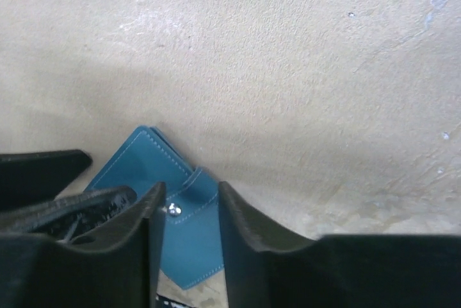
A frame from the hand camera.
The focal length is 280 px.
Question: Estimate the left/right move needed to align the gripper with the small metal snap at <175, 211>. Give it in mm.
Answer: 11 mm left

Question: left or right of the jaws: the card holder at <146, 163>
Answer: left

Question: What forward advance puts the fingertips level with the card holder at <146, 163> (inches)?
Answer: 1 in

